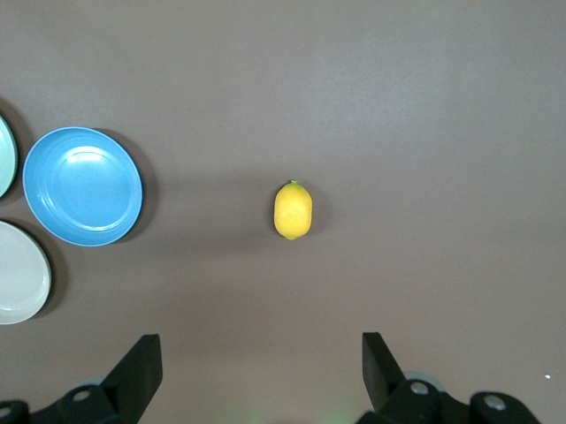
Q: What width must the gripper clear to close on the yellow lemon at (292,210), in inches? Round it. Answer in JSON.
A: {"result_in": 2}
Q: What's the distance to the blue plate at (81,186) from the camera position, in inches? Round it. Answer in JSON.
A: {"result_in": 23}
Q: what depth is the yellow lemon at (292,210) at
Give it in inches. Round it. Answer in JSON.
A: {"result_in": 20}
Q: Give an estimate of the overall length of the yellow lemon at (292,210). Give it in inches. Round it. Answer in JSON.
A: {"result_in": 4}
